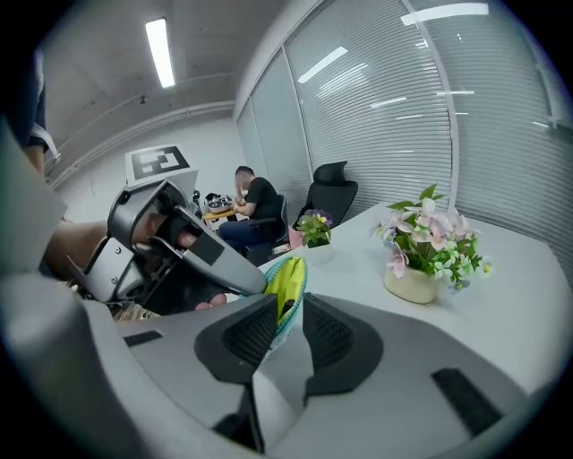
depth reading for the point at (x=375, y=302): 23 centimetres
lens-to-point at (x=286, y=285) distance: 13 centimetres
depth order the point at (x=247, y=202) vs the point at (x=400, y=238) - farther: the point at (x=247, y=202)
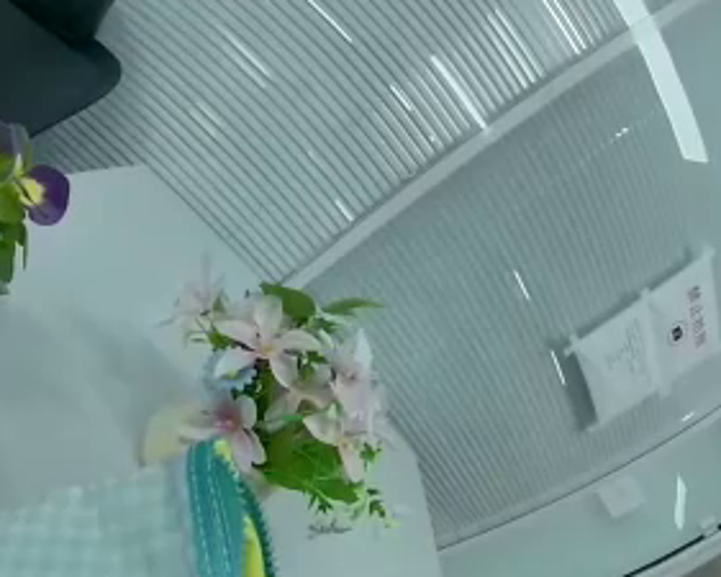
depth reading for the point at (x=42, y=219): 17 centimetres
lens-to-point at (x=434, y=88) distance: 81 centimetres
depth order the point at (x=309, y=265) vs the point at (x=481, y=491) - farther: the point at (x=481, y=491)
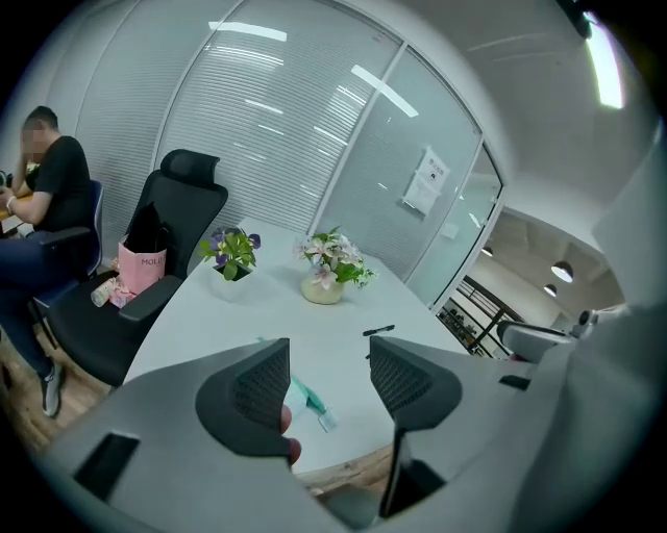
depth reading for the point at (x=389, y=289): 75 centimetres
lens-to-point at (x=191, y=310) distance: 23 centimetres
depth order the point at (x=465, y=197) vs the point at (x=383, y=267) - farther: the point at (x=465, y=197)
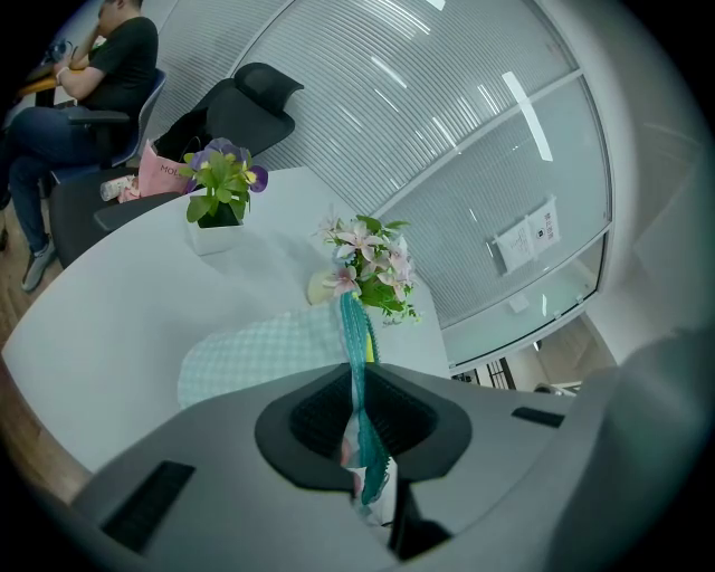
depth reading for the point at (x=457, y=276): 97 centimetres
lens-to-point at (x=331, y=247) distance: 47 centimetres
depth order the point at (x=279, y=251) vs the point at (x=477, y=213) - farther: the point at (x=477, y=213)
